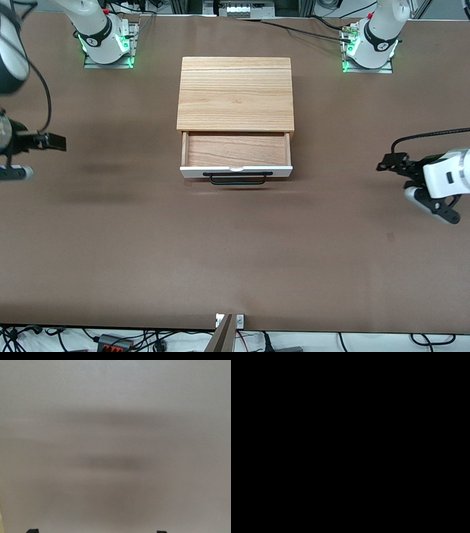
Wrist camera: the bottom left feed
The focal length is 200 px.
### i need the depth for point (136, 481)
48.9 centimeters

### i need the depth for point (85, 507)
51.0 centimeters

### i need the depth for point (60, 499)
50.2 centimeters

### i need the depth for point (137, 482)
49.0 centimeters

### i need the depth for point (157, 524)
52.6 centimeters

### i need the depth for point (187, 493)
50.0 centimeters

